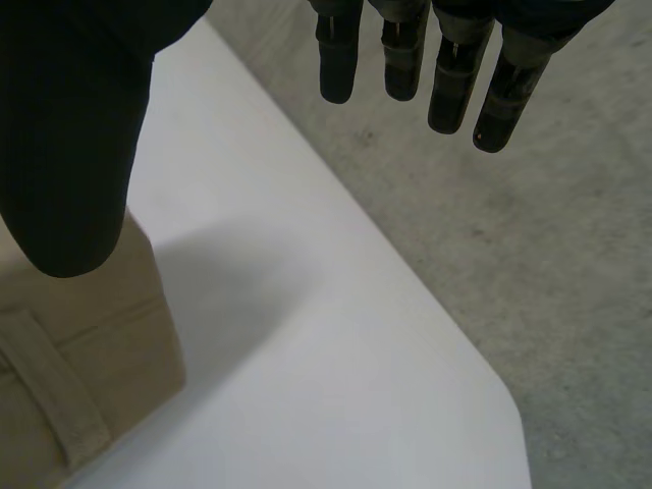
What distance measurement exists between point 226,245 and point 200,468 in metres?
0.162

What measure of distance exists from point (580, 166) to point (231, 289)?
454 millimetres

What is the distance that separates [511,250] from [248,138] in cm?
37.7

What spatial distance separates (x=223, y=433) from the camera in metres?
0.205

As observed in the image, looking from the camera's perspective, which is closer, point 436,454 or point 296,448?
point 296,448

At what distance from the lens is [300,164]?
0.527m

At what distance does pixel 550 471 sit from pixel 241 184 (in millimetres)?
634

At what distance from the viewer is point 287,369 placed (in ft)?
0.879

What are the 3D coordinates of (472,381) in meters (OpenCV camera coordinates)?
(0.191, 0.179, 0.510)

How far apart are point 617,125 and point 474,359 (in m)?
0.346

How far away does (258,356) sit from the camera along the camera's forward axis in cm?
25.6

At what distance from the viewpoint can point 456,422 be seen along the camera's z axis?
0.409m

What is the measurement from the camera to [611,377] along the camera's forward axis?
544 millimetres

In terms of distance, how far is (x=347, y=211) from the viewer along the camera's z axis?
0.550m

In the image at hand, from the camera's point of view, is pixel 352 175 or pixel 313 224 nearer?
pixel 313 224

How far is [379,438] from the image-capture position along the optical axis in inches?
11.76

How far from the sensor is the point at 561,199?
0.508 m

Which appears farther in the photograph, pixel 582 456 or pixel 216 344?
pixel 582 456

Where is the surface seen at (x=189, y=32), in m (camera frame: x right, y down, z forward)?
(-0.175, -0.277, 0.527)

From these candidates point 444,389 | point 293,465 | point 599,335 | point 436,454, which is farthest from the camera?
point 599,335

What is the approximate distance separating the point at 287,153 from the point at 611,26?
39.6cm

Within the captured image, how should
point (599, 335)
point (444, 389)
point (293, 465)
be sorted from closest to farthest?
1. point (293, 465)
2. point (444, 389)
3. point (599, 335)

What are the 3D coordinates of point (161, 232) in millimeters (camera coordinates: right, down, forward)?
(-107, -6, 267)
